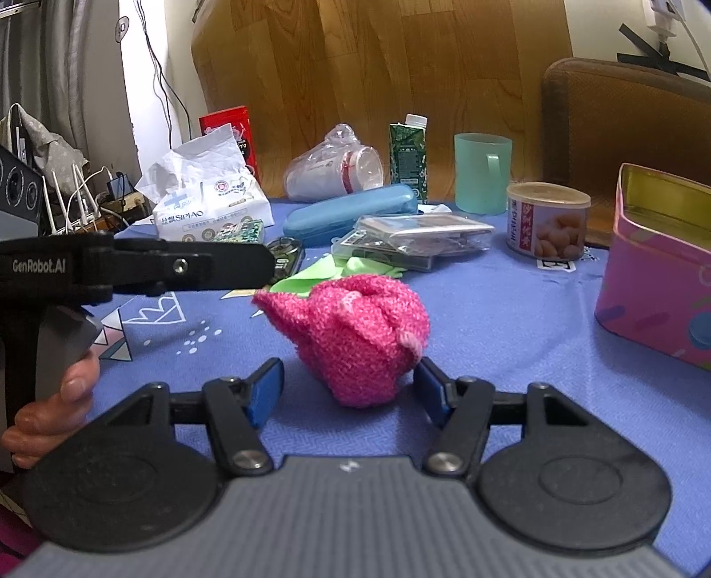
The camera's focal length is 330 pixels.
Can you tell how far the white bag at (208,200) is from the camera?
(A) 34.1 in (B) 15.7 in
B
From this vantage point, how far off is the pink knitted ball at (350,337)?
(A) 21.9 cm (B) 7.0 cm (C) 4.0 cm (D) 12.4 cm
D
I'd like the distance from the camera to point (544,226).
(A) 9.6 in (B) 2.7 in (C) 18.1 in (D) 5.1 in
A
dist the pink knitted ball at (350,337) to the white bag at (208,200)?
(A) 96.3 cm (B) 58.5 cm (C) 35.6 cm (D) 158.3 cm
C
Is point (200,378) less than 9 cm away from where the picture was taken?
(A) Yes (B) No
B
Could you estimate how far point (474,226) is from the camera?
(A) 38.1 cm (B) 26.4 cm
B
